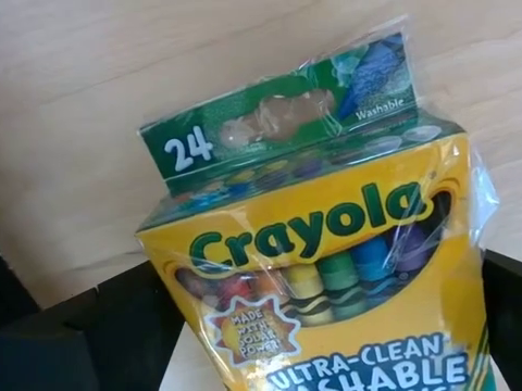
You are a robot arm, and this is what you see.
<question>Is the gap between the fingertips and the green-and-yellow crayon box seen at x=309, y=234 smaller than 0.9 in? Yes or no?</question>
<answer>no</answer>
